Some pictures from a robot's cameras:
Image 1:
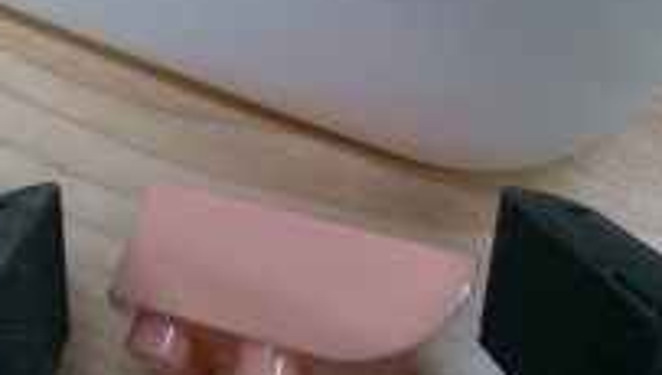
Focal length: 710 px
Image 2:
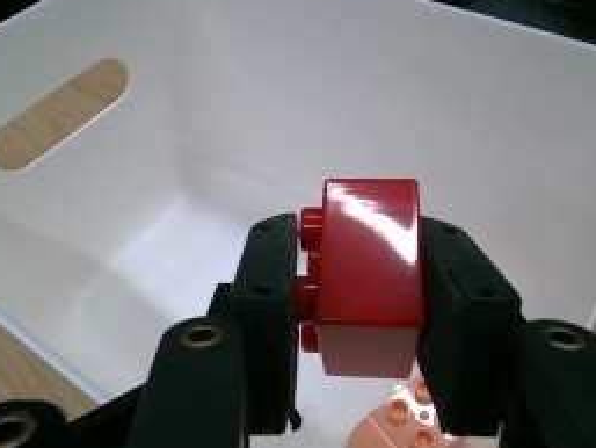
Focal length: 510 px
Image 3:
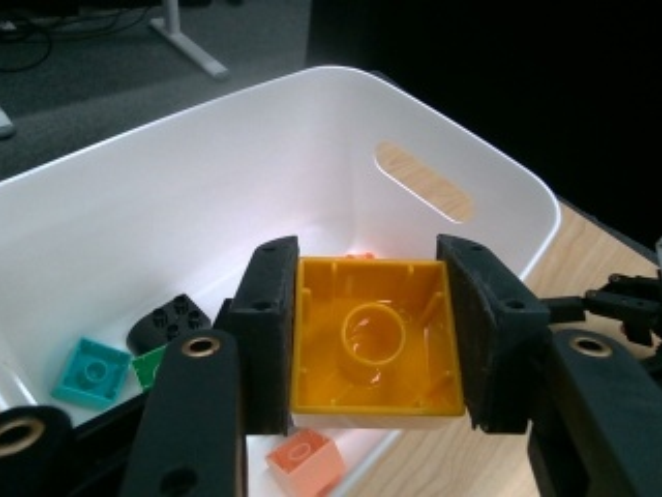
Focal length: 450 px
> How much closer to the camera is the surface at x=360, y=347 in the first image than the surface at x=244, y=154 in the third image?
209 mm
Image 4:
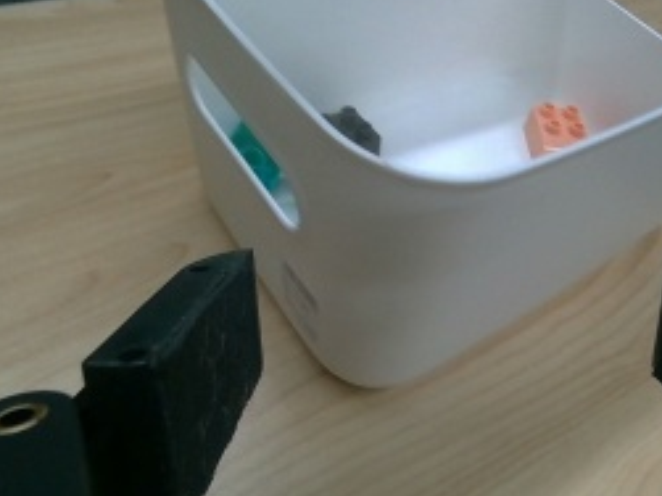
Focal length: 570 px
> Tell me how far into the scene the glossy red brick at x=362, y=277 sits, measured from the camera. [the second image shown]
about 93 mm
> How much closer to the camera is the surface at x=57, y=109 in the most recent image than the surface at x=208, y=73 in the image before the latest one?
1374 mm
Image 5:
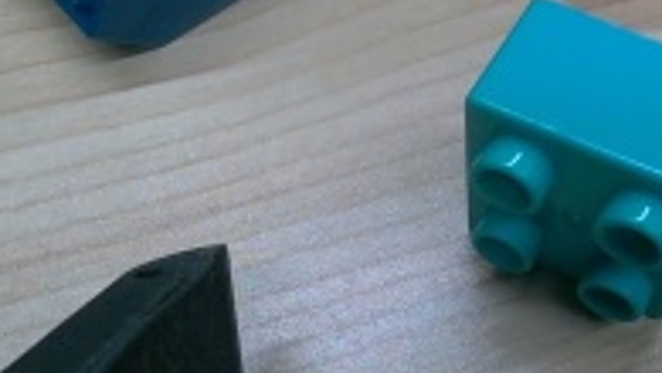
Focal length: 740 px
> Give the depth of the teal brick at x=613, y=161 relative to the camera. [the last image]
about 78 mm
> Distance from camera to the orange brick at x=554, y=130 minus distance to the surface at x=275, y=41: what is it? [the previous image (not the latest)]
about 46 mm
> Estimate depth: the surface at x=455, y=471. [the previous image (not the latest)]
about 240 mm
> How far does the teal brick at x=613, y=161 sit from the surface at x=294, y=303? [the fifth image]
about 52 mm
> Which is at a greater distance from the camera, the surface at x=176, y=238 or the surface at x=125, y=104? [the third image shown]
the surface at x=125, y=104
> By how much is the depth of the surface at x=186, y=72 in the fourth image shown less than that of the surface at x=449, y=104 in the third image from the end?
918 mm
